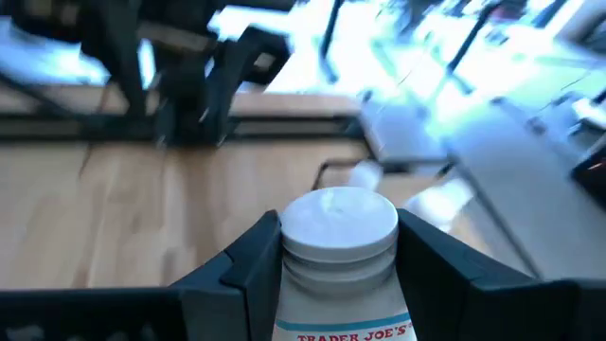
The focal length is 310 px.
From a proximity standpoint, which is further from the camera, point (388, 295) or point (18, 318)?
point (388, 295)

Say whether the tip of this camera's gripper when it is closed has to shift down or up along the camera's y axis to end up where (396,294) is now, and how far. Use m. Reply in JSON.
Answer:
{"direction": "down", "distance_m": 0.019}

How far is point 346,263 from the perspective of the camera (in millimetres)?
86

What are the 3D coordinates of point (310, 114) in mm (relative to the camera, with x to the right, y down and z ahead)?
(3, -131, 713)

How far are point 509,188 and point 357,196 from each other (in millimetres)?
2375

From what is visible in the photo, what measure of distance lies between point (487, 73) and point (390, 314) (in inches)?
146.95

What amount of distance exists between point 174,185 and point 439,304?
51.5cm

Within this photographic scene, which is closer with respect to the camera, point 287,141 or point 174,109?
point 174,109

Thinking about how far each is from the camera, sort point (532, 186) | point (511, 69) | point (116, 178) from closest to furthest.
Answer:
point (116, 178), point (532, 186), point (511, 69)

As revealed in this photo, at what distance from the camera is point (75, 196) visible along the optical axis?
46.3cm

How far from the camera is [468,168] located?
210.6 centimetres

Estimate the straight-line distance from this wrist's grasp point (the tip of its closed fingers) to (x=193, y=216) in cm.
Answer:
42.8

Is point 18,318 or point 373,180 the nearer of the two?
point 18,318

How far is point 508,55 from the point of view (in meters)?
3.633

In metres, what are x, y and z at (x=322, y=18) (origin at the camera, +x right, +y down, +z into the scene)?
(0.139, -1.581, 3.173)

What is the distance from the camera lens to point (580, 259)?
5.834ft

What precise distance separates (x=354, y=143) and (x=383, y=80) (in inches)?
83.41

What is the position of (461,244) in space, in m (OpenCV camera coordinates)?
(0.039, 0.019, 0.078)

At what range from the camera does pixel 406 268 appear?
88 millimetres

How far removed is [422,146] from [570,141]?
1.563m

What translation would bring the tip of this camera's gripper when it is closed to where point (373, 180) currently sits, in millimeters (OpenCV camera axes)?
(62, -7, 237)

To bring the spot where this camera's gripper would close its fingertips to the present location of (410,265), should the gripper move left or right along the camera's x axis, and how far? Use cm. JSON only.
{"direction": "right", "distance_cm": 1.8}

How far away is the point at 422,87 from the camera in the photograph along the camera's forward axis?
2.698 metres

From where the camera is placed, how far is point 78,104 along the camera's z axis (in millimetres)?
585

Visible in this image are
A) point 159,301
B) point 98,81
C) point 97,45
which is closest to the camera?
point 159,301

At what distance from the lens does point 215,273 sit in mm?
63

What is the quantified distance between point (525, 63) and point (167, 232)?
4.364 m
